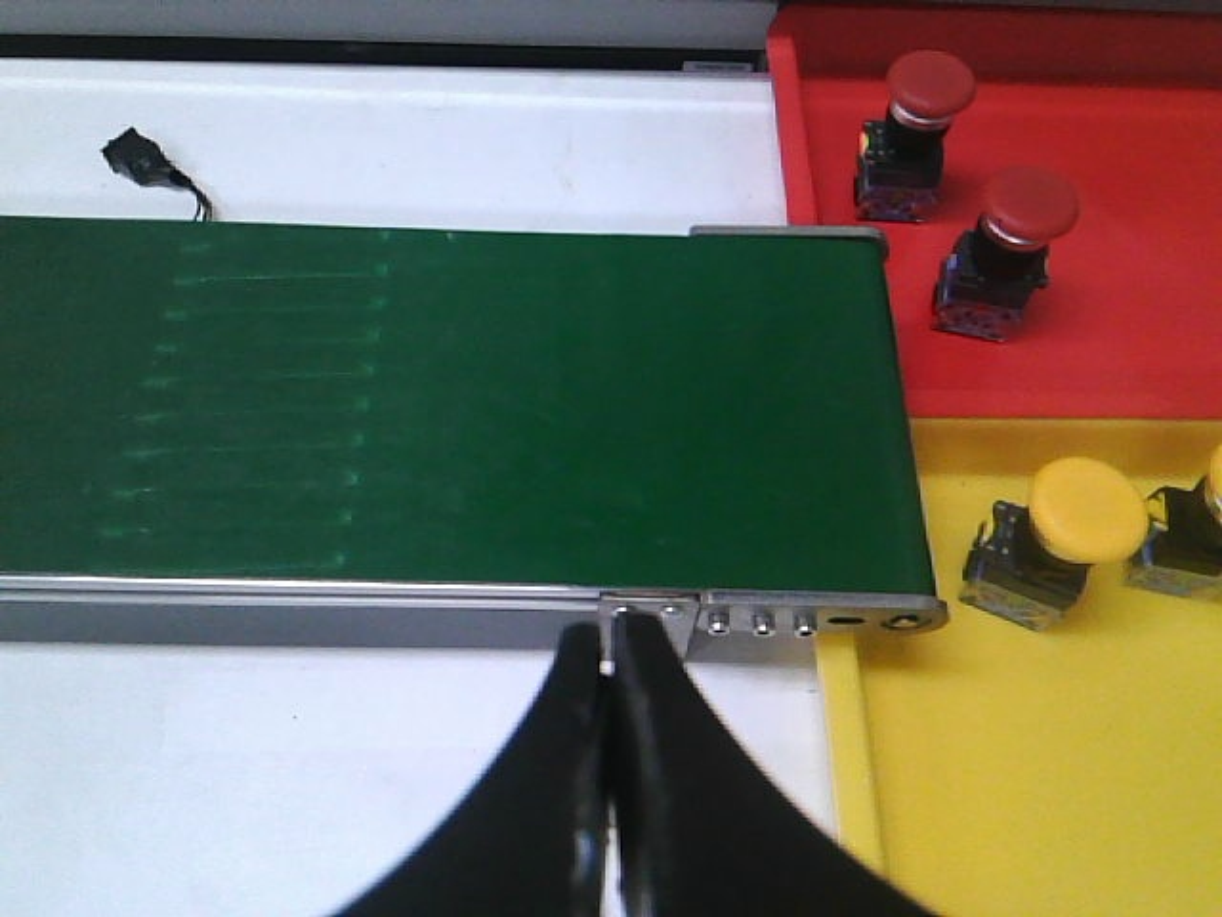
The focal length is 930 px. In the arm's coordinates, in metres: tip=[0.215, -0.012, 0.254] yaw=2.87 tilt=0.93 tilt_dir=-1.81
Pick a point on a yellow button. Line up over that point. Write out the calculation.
Yellow button: pixel (1089, 514)
Spot straight below the gripper: (653, 912)
Offset right in the picture ≈ 0.145 m
Offset up in the picture ≈ 0.103 m
Picture right, in the arm's axes = (cos(yaw), sin(yaw)) = (cos(2.87), sin(2.87)) = (-0.963, 0.268)
Picture up, in the arm's axes = (-sin(yaw), cos(yaw)) = (-0.268, -0.963)
Move = offset right × picture right + offset up × picture up = 0.145 × (-0.963, 0.268) + 0.103 × (-0.268, -0.963) = (-0.167, -0.060) m
Goal = tip + move = (0.215, -0.012) + (-0.167, -0.060) = (0.048, -0.072) m
Distance to move = √((-0.167)² + (-0.060)²) = 0.177 m
Lined up before moving (within 0.02 m)? 0.177 ≥ 0.02, so no
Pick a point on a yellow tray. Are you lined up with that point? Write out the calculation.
Yellow tray: pixel (1033, 774)
Spot straight below the gripper: (653, 912)
Offset right in the picture ≈ 0.137 m
Offset up in the picture ≈ 0.041 m
Picture right, in the arm's axes = (cos(yaw), sin(yaw)) = (cos(2.87), sin(2.87)) = (-0.963, 0.268)
Picture up, in the arm's axes = (-sin(yaw), cos(yaw)) = (-0.268, -0.963)
Move = offset right × picture right + offset up × picture up = 0.137 × (-0.963, 0.268) + 0.041 × (-0.268, -0.963) = (-0.143, -0.003) m
Goal = tip + move = (0.215, -0.012) + (-0.143, -0.003) = (0.072, -0.015) m
Distance to move = √((-0.143)² + (-0.003)²) = 0.143 m
Lined up (within 0.02 m)? 0.143 ≥ 0.02, so no
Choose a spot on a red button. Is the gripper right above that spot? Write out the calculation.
Red button: pixel (930, 85)
Spot straight below the gripper: (653, 912)
Offset right in the picture ≈ 0.132 m
Offset up in the picture ≈ 0.304 m
Picture right, in the arm's axes = (cos(yaw), sin(yaw)) = (cos(2.87), sin(2.87)) = (-0.963, 0.268)
Picture up, in the arm's axes = (-sin(yaw), cos(yaw)) = (-0.268, -0.963)
Move = offset right × picture right + offset up × picture up = 0.132 × (-0.963, 0.268) + 0.304 × (-0.268, -0.963) = (-0.209, -0.257) m
Goal = tip + move = (0.215, -0.012) + (-0.209, -0.257) = (0.006, -0.269) m
Distance to move = √((-0.209)² + (-0.257)²) = 0.331 m
Lined up (within 0.02 m)? 0.331 ≥ 0.02, so no
